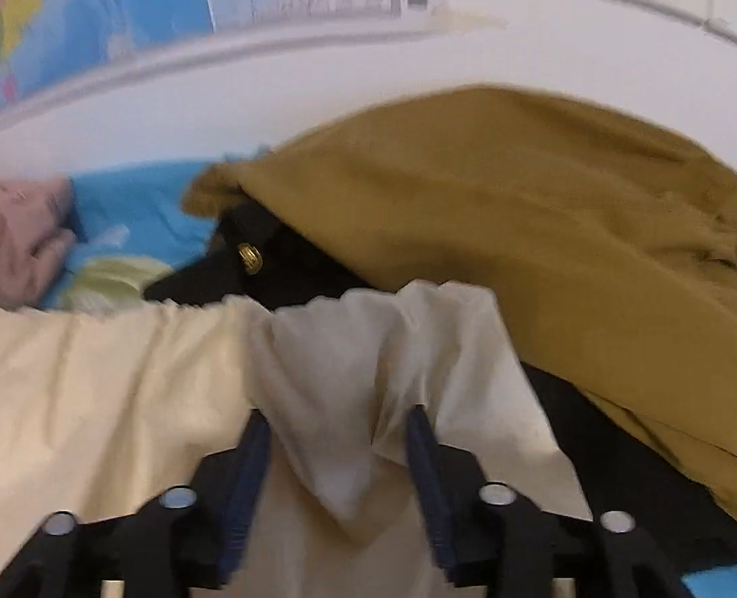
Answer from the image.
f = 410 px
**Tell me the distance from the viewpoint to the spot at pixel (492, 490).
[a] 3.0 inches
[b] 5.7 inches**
[a]

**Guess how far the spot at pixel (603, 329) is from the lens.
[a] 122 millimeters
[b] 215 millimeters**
[a]

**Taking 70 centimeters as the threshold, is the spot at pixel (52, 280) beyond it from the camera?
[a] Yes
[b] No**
[b]

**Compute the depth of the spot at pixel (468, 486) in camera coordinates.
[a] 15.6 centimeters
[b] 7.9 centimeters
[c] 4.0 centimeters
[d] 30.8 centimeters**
[b]

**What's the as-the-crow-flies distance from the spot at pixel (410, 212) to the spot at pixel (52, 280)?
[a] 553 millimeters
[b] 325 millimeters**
[b]

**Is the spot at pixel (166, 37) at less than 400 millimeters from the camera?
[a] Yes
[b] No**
[a]

